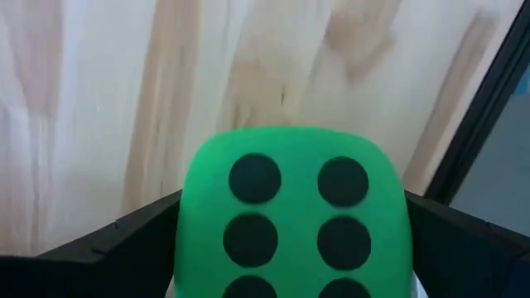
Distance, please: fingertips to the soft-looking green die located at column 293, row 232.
2.7 centimetres.

